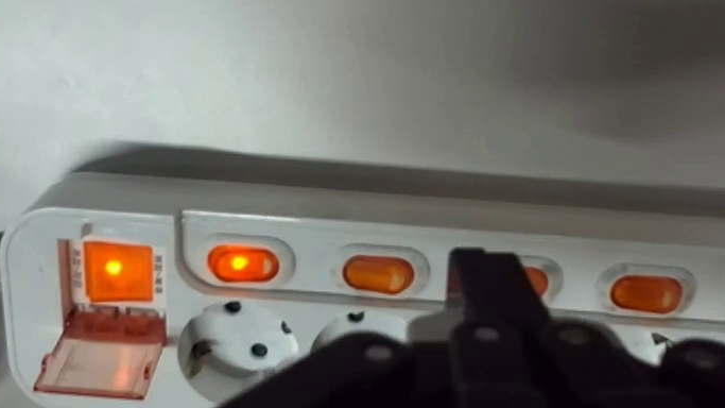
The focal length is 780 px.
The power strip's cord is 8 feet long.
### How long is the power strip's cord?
The power strip's cord is 8 feet long.

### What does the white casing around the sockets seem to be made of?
Plastic

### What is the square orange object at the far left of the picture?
It is a lit power switch.

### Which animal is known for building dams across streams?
The beaver

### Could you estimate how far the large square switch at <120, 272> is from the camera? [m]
0.244 metres

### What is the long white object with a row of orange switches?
A power strip

